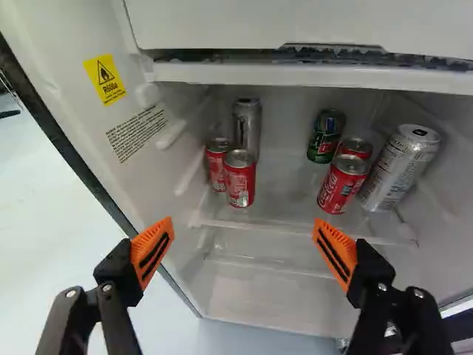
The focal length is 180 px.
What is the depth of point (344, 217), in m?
0.36
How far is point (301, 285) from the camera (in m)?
0.58
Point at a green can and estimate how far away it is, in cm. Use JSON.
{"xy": [325, 136], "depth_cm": 40.5}
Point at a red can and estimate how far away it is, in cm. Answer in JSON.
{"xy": [240, 180], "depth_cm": 30.7}
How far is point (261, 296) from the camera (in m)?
0.56
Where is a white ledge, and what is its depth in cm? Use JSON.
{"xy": [295, 72], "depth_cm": 16.0}
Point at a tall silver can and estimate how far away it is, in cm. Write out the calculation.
Location: (399, 168)
Edges: (380, 155), (415, 181)
Span in the image = √((415 - 380)² + (181 - 155)²) = 44 px
Actual span ≈ 6.6 cm
Distance from the camera = focal length × actual span / span in the image = 180 × 6.6 / 44 = 27.0 cm
